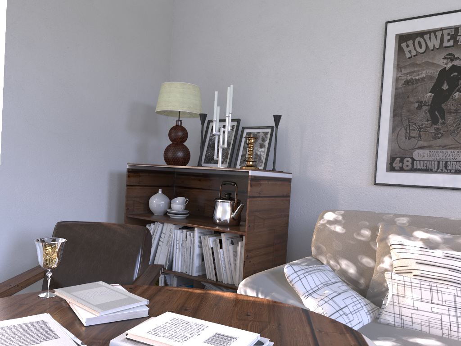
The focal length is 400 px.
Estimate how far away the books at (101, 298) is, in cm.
99.0
